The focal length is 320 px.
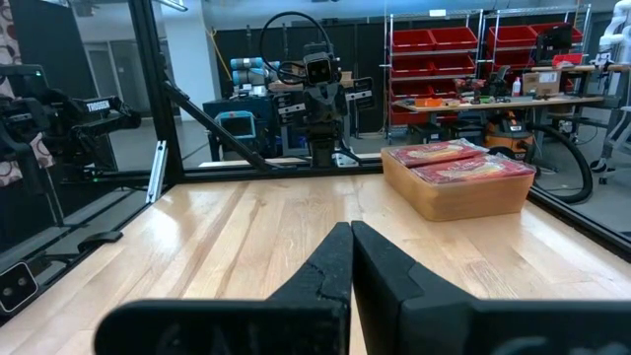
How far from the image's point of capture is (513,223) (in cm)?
48.7

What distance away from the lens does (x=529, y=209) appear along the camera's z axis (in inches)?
20.75

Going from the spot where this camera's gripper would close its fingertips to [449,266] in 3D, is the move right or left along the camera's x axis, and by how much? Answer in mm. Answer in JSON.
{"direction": "right", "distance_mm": 153}

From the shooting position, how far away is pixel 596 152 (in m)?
3.082

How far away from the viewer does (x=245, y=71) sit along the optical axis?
2.679 meters

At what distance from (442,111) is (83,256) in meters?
2.950

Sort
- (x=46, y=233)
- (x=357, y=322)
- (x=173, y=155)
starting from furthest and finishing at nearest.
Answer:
(x=46, y=233)
(x=173, y=155)
(x=357, y=322)

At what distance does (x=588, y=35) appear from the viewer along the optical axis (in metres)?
3.856

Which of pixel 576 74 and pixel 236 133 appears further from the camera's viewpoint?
pixel 576 74

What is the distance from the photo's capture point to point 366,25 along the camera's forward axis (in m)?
3.872

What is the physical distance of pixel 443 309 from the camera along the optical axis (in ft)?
0.142

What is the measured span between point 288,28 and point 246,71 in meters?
2.150

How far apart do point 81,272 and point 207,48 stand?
5050 millimetres

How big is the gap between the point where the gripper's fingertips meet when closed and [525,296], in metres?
0.327

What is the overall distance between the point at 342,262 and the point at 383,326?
0.016 m

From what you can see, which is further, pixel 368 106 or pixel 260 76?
pixel 260 76

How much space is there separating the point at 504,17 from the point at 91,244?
480.9cm

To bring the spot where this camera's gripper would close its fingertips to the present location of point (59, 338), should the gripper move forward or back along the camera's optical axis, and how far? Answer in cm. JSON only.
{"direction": "forward", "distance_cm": 20.2}

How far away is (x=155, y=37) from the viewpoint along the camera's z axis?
657 mm

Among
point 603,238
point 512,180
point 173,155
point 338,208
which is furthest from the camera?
point 173,155

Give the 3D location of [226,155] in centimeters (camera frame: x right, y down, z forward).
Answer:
(-83.2, -21.5, 290.3)

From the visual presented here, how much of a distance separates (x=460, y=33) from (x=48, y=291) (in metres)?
4.256

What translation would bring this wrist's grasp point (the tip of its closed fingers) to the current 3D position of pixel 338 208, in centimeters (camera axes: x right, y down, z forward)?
(2.8, 3.5, 46.3)

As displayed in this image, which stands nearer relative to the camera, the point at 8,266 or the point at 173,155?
the point at 8,266

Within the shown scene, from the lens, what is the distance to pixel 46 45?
246.9cm

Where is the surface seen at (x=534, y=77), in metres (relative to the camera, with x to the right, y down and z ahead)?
(2.188, -1.020, 3.159)

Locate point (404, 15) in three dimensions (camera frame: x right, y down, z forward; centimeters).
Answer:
(105.7, -197.6, 381.0)
